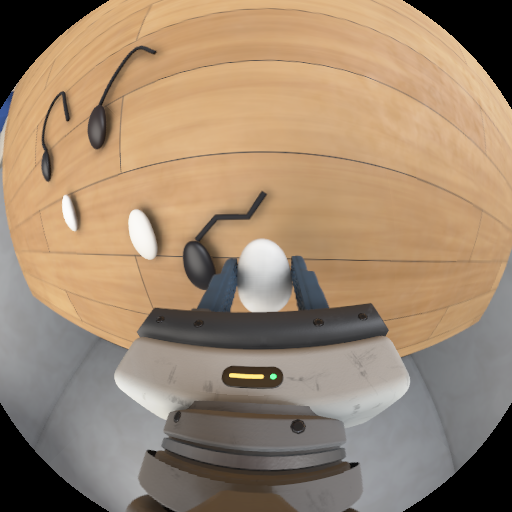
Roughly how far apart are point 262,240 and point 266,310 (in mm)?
67

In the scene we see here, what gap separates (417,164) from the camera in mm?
163

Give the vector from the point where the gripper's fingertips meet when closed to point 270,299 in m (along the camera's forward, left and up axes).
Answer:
(-0.014, -0.004, -0.028)

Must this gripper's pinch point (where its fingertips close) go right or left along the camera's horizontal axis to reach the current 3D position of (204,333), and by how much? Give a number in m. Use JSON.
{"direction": "left", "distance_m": 0.029}

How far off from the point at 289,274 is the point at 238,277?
0.140 ft

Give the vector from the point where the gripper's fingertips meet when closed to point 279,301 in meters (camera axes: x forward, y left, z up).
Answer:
(-0.011, -0.013, -0.030)

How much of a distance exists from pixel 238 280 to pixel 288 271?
0.043 meters

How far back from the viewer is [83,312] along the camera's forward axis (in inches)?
14.69

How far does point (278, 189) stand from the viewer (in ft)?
0.672

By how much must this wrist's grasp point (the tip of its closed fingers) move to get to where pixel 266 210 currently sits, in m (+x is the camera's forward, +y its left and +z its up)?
(0.054, -0.005, 0.067)

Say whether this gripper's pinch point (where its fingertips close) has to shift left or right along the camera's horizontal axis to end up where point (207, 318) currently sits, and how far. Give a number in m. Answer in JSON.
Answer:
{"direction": "left", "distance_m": 0.029}

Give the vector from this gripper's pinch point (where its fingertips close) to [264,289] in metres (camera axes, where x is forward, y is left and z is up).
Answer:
(-0.020, 0.001, -0.018)

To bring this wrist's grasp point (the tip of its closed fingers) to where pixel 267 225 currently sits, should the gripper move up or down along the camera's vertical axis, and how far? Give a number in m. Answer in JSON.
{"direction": "up", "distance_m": 0.049}

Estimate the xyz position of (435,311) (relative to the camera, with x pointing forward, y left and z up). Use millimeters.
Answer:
(280, -474, -147)

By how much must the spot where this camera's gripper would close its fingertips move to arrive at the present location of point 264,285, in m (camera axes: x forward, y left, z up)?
(-0.022, 0.001, -0.014)

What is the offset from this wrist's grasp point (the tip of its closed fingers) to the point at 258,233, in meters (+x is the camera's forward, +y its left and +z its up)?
(0.067, 0.005, 0.039)

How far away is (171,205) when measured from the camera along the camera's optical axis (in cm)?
22.0

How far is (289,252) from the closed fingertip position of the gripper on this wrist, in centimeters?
8.6

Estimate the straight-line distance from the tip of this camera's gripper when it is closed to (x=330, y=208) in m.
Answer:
0.122

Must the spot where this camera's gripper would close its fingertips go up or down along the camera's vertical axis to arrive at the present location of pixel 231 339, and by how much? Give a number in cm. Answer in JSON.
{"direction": "down", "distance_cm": 2.2}
